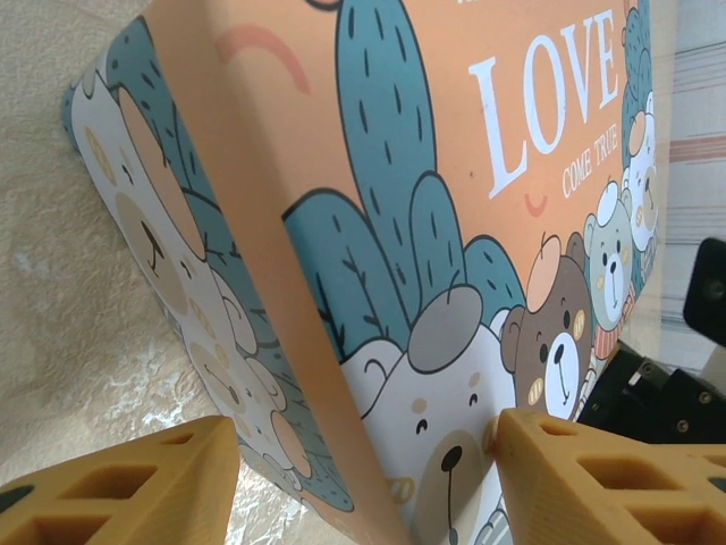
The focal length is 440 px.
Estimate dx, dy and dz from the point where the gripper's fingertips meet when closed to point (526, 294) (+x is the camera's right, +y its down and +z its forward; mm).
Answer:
(36, -29, 3)

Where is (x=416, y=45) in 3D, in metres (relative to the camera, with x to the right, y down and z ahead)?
(0.009, -0.033, 0.064)

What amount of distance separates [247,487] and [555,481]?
0.102m

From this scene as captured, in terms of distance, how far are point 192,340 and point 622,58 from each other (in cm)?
14.7

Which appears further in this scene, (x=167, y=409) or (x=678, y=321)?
(x=678, y=321)

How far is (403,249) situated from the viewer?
0.065 meters

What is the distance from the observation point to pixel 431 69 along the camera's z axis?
0.220 feet

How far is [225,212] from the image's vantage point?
0.198 feet

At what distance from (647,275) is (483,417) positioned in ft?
0.425

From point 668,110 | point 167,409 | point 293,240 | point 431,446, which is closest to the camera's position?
point 293,240

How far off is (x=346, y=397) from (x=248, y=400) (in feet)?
0.135

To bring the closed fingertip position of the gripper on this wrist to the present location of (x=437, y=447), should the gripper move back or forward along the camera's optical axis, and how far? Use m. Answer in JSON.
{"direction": "back", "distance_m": 0.018}

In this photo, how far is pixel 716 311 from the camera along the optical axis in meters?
0.178

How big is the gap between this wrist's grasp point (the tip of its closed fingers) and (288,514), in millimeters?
76

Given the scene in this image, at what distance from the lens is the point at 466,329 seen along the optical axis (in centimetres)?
8.0

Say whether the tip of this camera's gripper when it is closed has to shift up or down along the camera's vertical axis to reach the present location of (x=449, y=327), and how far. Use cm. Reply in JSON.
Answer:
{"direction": "up", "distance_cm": 2.4}

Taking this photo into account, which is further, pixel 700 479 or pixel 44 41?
pixel 44 41

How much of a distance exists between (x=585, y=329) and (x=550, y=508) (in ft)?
0.238

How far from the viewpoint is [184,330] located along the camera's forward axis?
10.8cm

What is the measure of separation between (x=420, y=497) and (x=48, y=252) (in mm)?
91

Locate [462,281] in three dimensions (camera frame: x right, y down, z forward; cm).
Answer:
(1.8, 0.2, 7.8)

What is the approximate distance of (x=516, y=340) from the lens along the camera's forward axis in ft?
0.311

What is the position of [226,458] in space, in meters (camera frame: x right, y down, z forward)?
(-0.026, 0.038, 0.088)

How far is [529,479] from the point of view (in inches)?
2.98

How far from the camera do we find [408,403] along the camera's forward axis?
0.069 metres

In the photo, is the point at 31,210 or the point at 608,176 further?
the point at 608,176

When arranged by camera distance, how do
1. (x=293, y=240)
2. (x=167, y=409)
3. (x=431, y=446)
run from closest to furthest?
(x=293, y=240) < (x=431, y=446) < (x=167, y=409)
